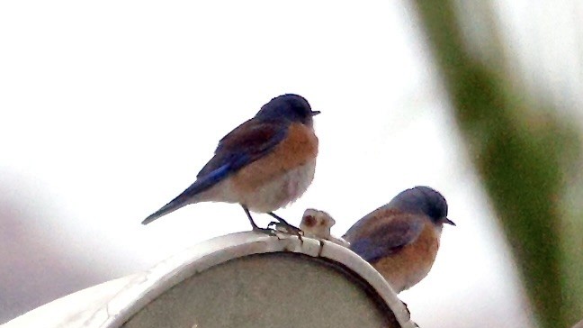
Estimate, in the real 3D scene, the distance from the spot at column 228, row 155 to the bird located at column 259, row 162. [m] A string stretched from the spot at column 228, row 155 to the bird located at column 259, row 162 would measure 0.02 m.
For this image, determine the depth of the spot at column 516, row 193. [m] The camera sees the spot at column 516, row 193 at a depth of 1.56 m.
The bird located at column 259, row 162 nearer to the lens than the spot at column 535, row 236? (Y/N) Y
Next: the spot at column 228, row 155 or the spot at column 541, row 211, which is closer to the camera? Of the spot at column 228, row 155 and the spot at column 541, row 211, the lower depth value goes to the spot at column 228, row 155.
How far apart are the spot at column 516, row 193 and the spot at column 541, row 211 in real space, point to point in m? distance from the spot at column 516, row 193 to the spot at column 541, row 211 is roughly 0.03 m
